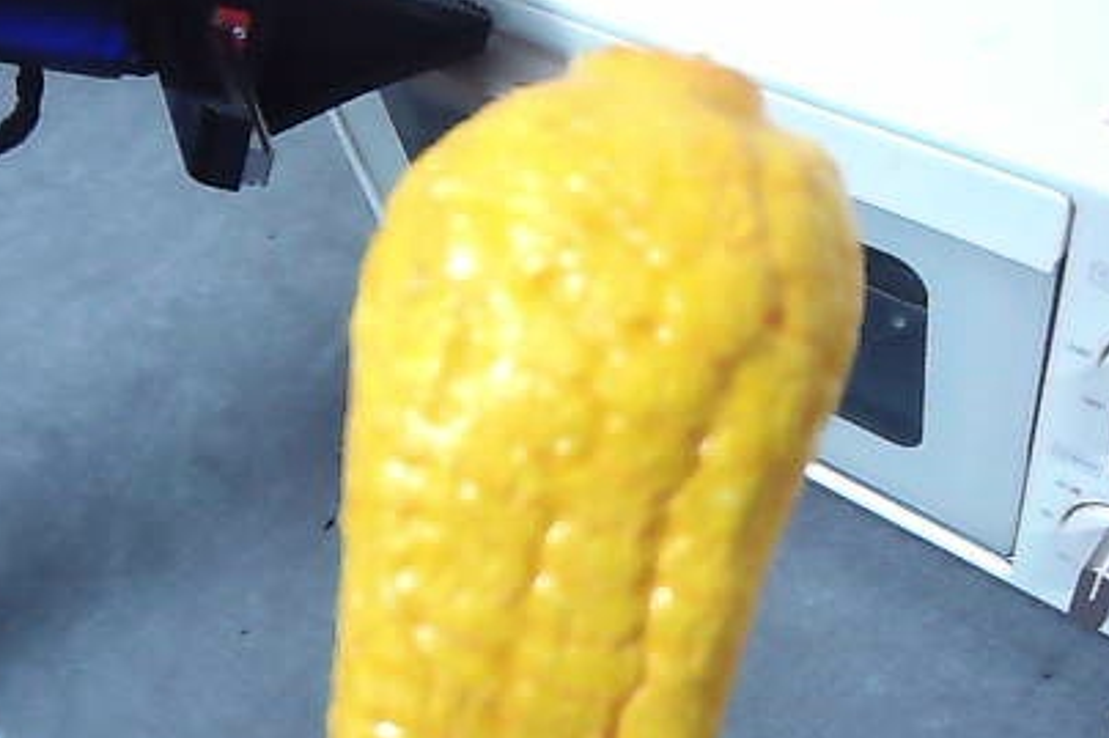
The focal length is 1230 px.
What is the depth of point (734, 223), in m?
0.08
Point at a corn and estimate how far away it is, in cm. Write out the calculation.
Location: (569, 624)
Edge pixels: (338, 616), (744, 641)
Size in pixels = √((744 − 338)² + (641 − 616)²) = 407 px
True size ≈ 3.1 cm
Distance from the camera = focal length × true size ÷ size in pixels = 1230 × 3.1 ÷ 407 = 9.4 cm
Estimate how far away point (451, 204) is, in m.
0.08
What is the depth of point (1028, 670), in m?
0.42
